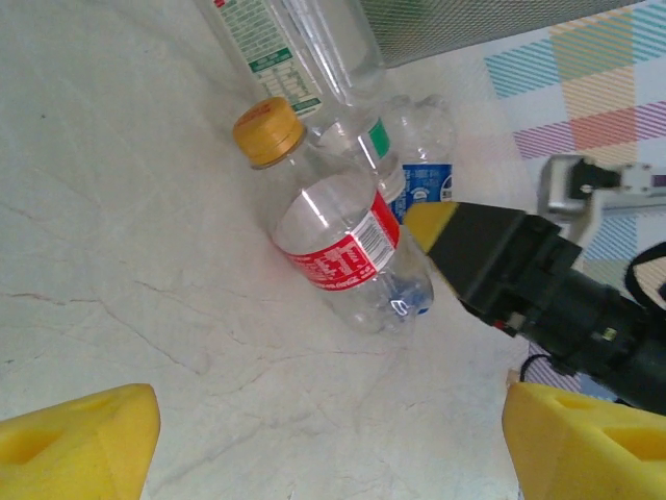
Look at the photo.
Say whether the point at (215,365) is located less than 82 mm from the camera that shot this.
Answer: No
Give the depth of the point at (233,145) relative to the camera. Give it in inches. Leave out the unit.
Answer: 8.3
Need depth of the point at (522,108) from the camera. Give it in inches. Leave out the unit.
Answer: 25.9
